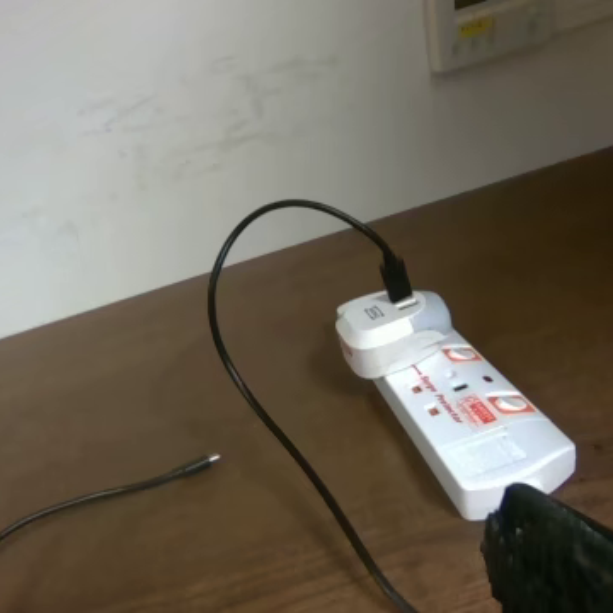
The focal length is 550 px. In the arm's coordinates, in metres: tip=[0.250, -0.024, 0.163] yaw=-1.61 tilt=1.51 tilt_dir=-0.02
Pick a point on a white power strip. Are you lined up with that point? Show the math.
White power strip: pixel (470, 418)
Spot straight below the gripper: below the picture
Offset right in the picture ~ 0.091 m
Offset up in the picture ~ 0.173 m
Picture right, in the arm's axes = (cos(yaw), sin(yaw)) = (cos(-1.61), sin(-1.61)) = (-0.039, -0.999)
Picture up, in the arm's axes = (-sin(yaw), cos(yaw)) = (0.999, -0.039)
Move = offset right * picture right + offset up * picture up = 0.091 * (-0.039, -0.999) + 0.173 * (0.999, -0.039) = (0.169, -0.098) m
Target = tip + move = (0.250, -0.024) + (0.169, -0.098) = (0.419, -0.122) m
Distance to move = sqrt(0.169**2 + (-0.098)**2) = 0.195 m
Lined up (within 0.02 m)? 0.195 >= 0.02, so no
